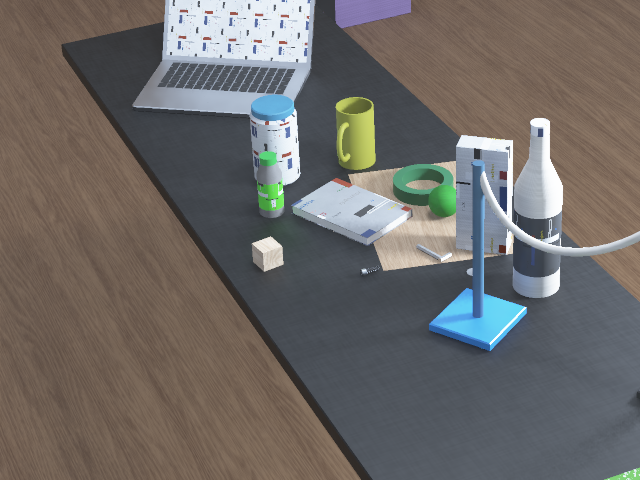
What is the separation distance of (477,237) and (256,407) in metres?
1.349

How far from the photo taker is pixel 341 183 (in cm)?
294.2

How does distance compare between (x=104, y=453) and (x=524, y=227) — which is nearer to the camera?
(x=524, y=227)

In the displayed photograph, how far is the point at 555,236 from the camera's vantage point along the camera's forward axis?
2.584 m

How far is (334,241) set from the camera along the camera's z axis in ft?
9.217

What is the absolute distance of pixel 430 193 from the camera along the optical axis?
2845mm

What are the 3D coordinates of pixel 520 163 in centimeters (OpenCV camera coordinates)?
(56.7, -21.6, 460.8)

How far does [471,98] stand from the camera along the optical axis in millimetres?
4957

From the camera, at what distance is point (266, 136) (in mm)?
2915

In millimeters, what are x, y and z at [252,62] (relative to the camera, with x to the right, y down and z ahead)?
(-140, -369, 3383)

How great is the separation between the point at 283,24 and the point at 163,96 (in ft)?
0.979

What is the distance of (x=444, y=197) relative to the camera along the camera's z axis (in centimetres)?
282.2

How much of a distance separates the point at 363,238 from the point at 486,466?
0.617 metres

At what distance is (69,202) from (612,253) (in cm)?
150.1

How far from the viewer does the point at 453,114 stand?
487.5 cm

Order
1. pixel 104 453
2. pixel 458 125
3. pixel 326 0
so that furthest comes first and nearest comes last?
pixel 326 0 > pixel 458 125 > pixel 104 453

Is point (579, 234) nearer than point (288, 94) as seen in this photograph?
No

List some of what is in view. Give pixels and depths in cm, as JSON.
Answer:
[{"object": "jar", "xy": [276, 134], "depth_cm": 291.1}, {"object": "mug", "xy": [355, 133], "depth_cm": 297.5}]
